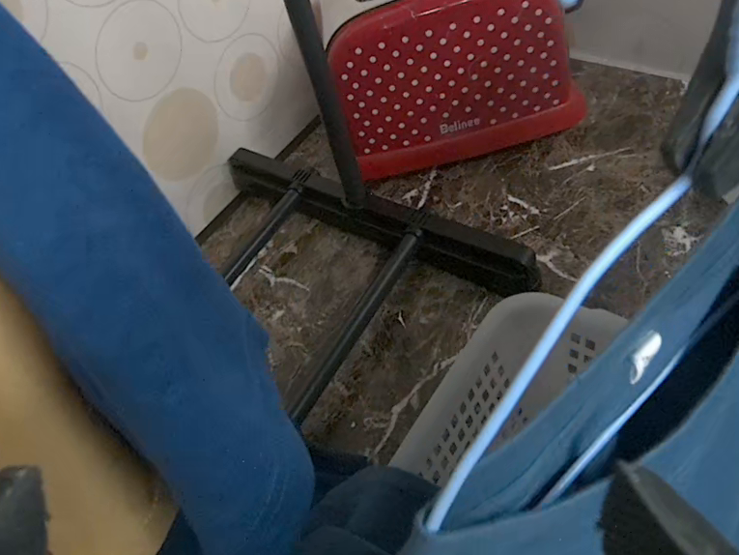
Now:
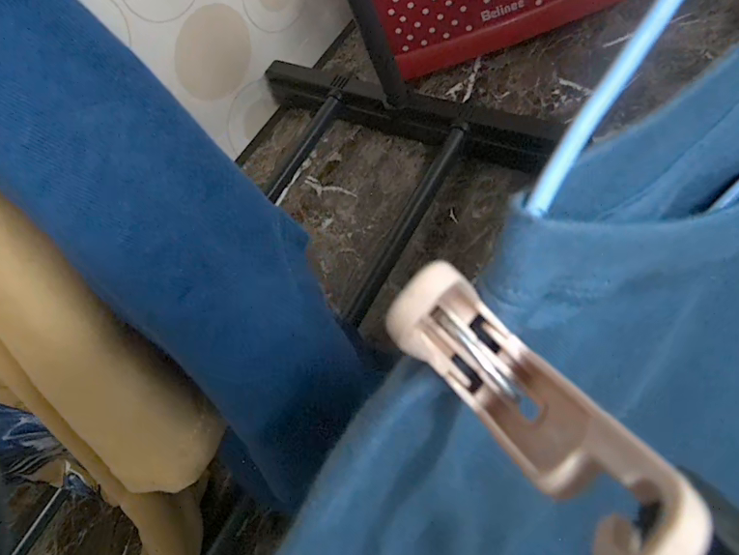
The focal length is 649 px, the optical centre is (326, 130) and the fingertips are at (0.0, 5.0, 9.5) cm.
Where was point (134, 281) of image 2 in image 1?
[123, 373]
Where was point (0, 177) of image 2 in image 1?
[18, 270]
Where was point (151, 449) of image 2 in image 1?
[99, 537]
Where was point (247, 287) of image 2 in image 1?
[217, 383]
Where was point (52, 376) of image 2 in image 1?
[15, 457]
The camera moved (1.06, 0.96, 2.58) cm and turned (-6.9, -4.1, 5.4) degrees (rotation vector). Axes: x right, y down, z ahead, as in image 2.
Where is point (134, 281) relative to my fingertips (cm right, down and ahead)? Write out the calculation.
Match in image 1: (123, 373)
Lens distortion: small
With the camera's turn undone = (123, 373) rotated by (6.9, 4.1, -5.4) degrees = (198, 299)
Parallax in x = 198 - 134 = 64 px
Pixels from centre = 198 - 326 = -128 px
Depth = (focal length × move right - pixels from centre × move ahead) / parallax = (649 × 1.06 - (-128) × 2.58) / 64 = (687.94 - (-330.24)) / 64 = 1018.18 / 64 = 15.9 cm
Right of the camera ≈ -4.7 cm
Down from the camera ≈ 3.5 cm
From the fingertips = (right, down, depth) - fingertips = (-4.7, 3.5, 15.9) - (0.0, 5.0, 9.5) = (-4.7, -1.5, 6.4) cm
Between the fingers? no
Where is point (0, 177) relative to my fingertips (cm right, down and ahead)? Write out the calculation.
Match in image 1: (18, 270)
Lens distortion: small
With the camera's turn undone = (18, 270) rotated by (6.9, 4.1, -5.4) degrees = (89, 212)
Parallax in x = 89 - 0 = 89 px
Pixels from centre = 89 - 326 = -237 px
Depth = (focal length × move right - pixels from centre × move ahead) / parallax = (649 × 1.06 - (-237) × 2.58) / 89 = (687.94 - (-611.46)) / 89 = 1299.4 / 89 = 14.6 cm
Right of the camera = (x - centre x) × depth / focal length = (0 - 326) × 14.6 / 649 = -7.3 cm
Down from the camera = (y - centre y) × depth / focal length = (177 - 130) × 14.6 / 649 = 1.1 cm
From the fingertips = (right, down, depth) - fingertips = (-7.3, 1.1, 14.6) - (0.0, 5.0, 9.5) = (-7.3, -3.9, 5.1) cm
Between the fingers? no
